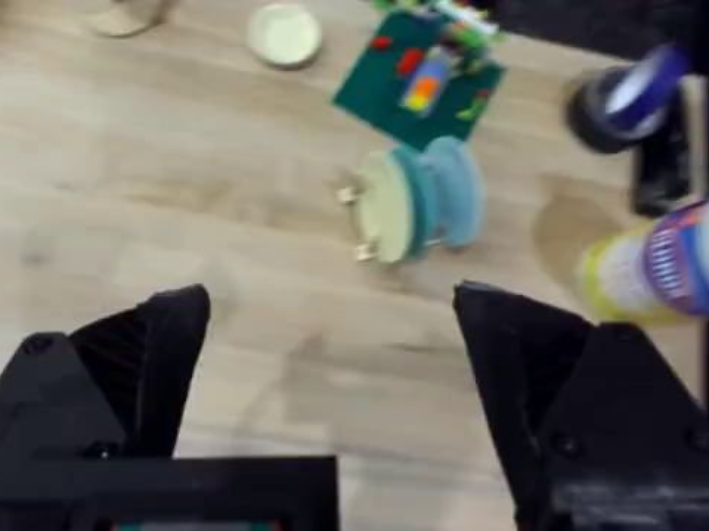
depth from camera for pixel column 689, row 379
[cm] 64.0
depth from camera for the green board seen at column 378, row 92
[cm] 64.6
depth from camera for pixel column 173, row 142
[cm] 59.7
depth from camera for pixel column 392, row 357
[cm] 59.0
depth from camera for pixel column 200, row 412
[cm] 54.8
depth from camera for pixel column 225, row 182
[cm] 59.8
